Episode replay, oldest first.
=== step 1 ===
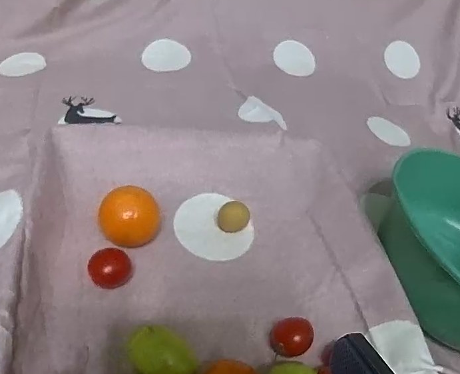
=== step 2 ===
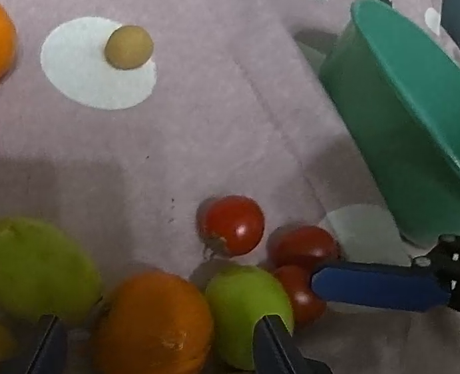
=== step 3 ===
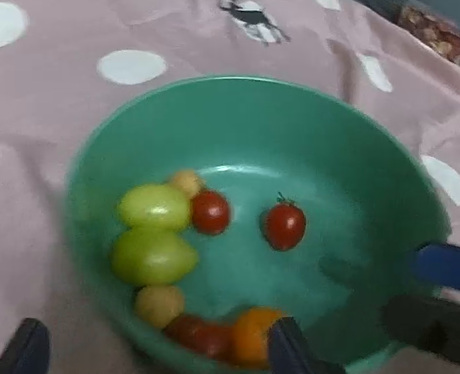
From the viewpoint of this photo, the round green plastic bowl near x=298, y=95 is 27.8cm away.
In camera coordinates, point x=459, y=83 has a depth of 54.3cm.
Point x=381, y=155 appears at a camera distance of 26.0cm.
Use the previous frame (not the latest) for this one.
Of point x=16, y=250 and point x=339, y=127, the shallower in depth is point x=16, y=250.
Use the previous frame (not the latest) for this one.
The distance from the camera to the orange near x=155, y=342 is 11.9cm.
